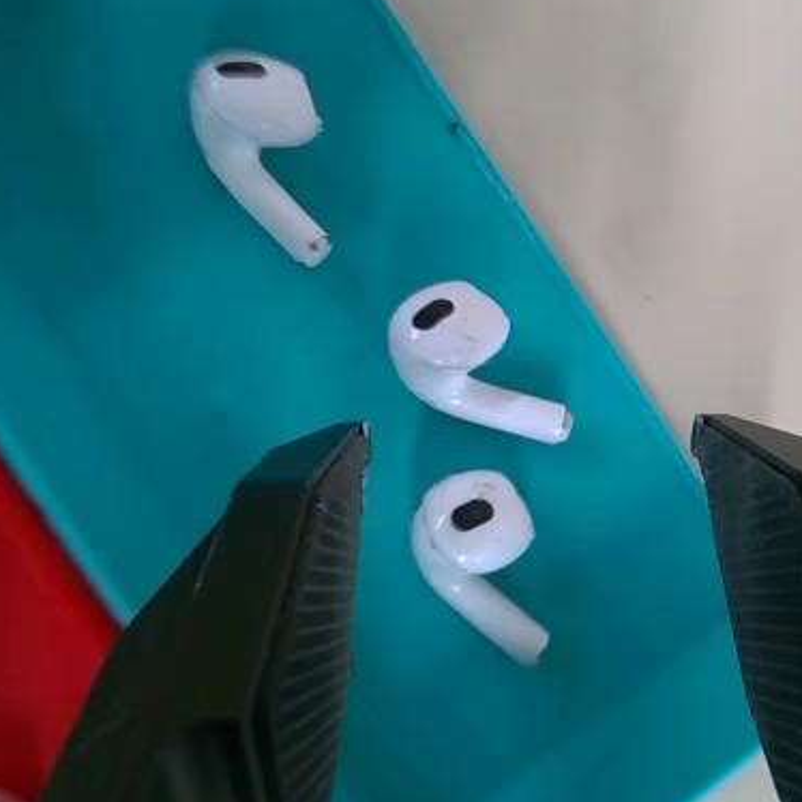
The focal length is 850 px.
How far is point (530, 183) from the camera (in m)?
0.180
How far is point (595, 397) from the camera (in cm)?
17.2
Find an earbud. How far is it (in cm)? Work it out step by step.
Position in the image: (251, 99)
Endpoints: (251, 54), (264, 228)
Size in pixels = sqrt((264 - 251)^2 + (228 - 54)^2) = 174 px
True size ≈ 3.3 cm
Distance from the camera = focal length * true size / size in pixels = 850 * 3.3 / 174 = 16.1 cm
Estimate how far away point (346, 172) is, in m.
0.171
